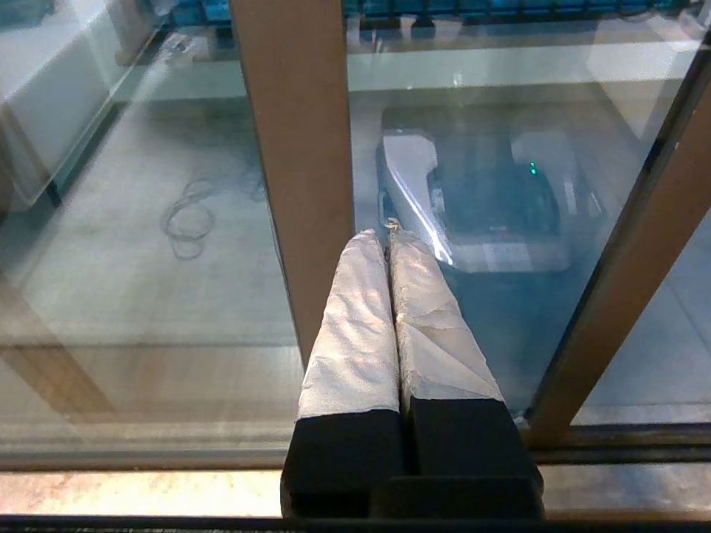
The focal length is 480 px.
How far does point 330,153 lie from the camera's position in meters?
0.43

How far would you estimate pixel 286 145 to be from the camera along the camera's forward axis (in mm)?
423

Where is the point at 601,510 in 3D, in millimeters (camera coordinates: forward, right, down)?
(941, 483, 480)

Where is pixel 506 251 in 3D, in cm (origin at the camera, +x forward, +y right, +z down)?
(68.4, 21.1, -2.2)

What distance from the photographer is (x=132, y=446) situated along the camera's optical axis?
3.476 feet

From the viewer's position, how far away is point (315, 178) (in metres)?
0.45

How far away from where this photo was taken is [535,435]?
3.478 ft

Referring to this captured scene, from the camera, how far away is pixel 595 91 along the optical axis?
49.5 centimetres

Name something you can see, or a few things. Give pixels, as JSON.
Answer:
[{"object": "glass balcony door", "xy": [304, 171]}]

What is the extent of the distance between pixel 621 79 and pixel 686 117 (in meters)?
0.09

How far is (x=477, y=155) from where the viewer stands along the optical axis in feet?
1.82

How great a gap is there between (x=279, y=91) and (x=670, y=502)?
1087mm

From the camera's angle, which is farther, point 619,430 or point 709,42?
point 619,430

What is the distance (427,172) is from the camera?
566mm

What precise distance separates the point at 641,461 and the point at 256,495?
32.47 inches

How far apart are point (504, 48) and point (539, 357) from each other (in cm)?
61.9

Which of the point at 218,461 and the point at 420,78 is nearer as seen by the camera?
the point at 420,78

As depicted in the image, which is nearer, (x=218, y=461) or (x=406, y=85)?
(x=406, y=85)
